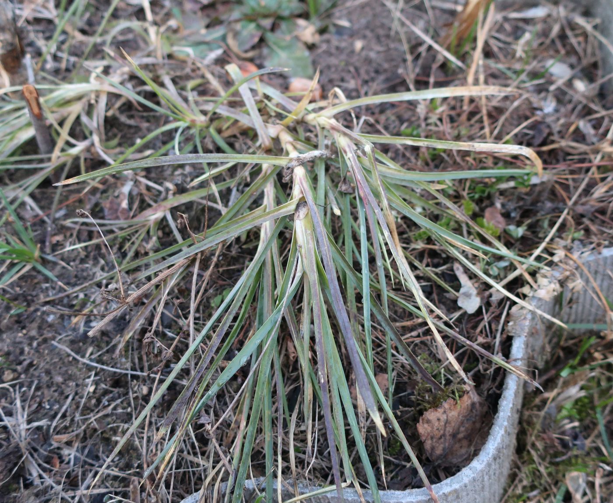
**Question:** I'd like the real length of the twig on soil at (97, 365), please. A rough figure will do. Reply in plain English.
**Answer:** I make the twig on soil at (97, 365) about 6 cm.

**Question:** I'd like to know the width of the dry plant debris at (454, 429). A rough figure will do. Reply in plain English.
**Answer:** Best guess: 5 cm.

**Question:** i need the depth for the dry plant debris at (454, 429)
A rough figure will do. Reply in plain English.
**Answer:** Depth: 35 cm.

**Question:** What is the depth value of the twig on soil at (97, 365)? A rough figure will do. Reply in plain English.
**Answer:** 36 cm from the camera.

